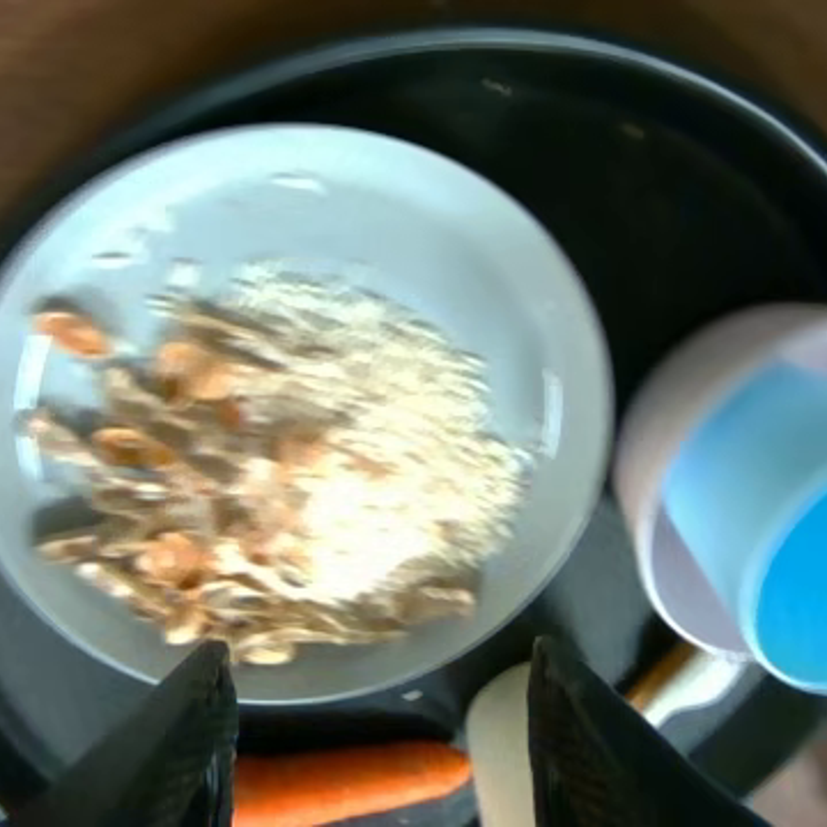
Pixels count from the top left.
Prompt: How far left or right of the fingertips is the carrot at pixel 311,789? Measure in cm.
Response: left: 3 centimeters

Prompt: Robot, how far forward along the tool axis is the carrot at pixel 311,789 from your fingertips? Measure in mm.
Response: approximately 119 millimeters

